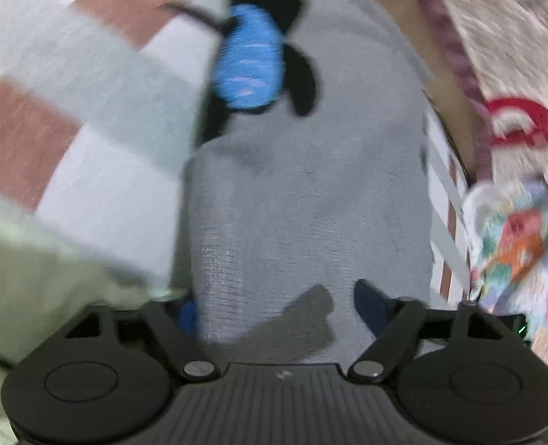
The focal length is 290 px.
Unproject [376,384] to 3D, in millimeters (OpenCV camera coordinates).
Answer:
(23, 36, 54)

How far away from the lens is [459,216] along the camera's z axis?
1.741 ft

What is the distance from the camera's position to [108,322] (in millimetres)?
75

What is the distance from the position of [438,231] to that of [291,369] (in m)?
0.432

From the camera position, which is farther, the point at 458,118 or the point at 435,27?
the point at 458,118

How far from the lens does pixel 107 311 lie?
8.2 centimetres

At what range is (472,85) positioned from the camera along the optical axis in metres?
0.433

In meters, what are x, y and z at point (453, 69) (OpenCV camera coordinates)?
(0.351, -0.302, 0.429)

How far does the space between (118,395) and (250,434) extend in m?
0.029

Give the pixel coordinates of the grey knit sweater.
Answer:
(310, 196)

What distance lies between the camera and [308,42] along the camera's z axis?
0.664 ft

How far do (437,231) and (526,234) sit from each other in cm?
42.0

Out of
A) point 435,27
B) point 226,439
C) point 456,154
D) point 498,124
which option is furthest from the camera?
point 456,154

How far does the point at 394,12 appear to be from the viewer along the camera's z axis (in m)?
0.381

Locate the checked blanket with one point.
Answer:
(86, 142)

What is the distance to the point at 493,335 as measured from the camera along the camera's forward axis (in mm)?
64

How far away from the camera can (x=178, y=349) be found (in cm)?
6.8

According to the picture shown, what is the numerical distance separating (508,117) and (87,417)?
711mm

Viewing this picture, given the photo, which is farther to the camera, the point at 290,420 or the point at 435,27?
the point at 435,27
